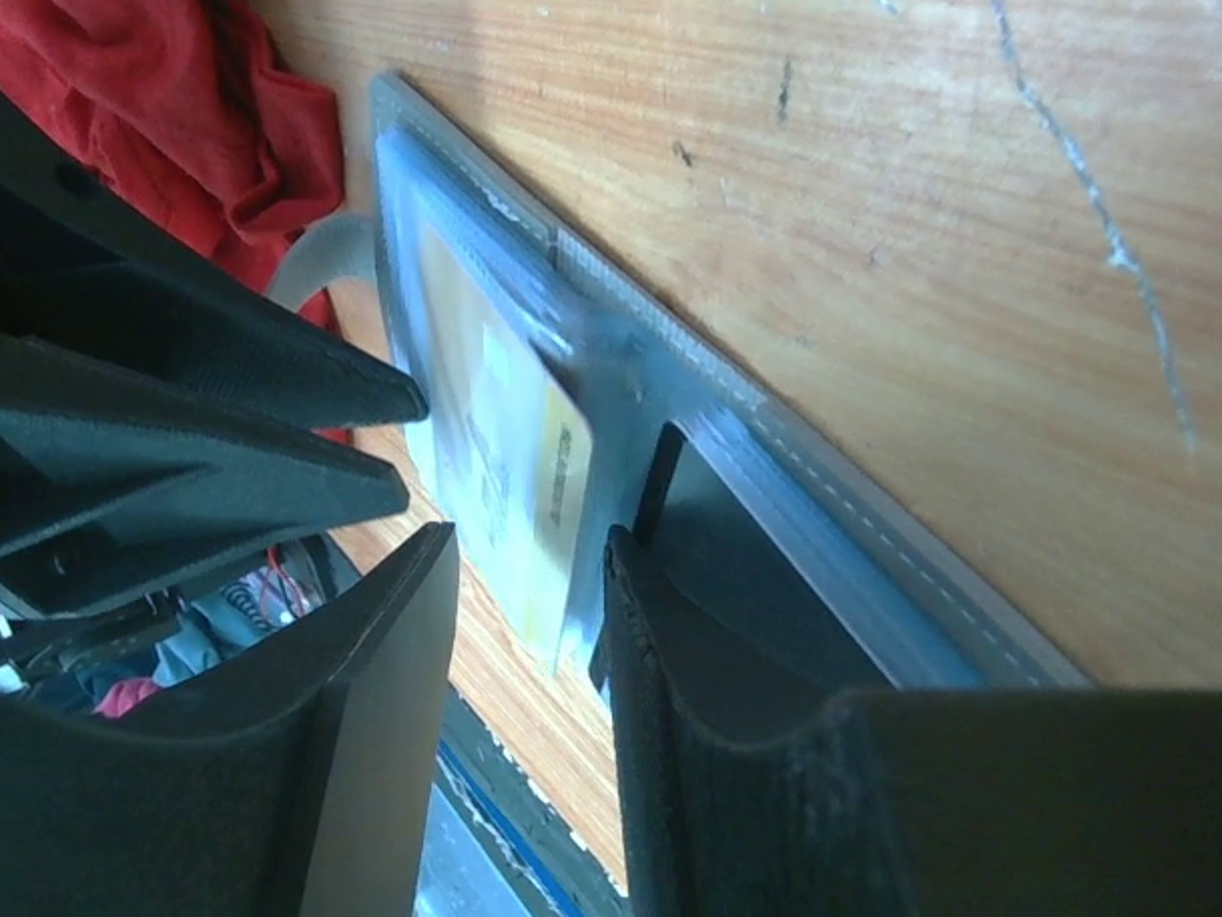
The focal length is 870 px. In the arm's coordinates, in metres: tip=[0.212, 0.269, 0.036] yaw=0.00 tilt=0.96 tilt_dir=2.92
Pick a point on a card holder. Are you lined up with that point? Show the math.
Card holder: pixel (839, 496)
Going straight down, the gripper lands at: (562, 523)
Offset right in the picture ≈ 0.045 m
Offset up in the picture ≈ 0.036 m
Picture right, in the arm's axes = (cos(yaw), sin(yaw)) = (cos(0.00), sin(0.00)) = (1.000, 0.000)
Picture up, in the arm's axes = (-sin(yaw), cos(yaw)) = (0.000, 1.000)
Move = offset right × picture right + offset up × picture up = 0.045 × (1.000, 0.000) + 0.036 × (0.000, 1.000) = (0.045, 0.036) m
New position = tip + move = (0.212, 0.269) + (0.045, 0.036) = (0.257, 0.305) m
Distance to move = √(0.045² + 0.036²) = 0.058 m
Lined up (within 0.02 m)? 0.058 ≥ 0.02, so no
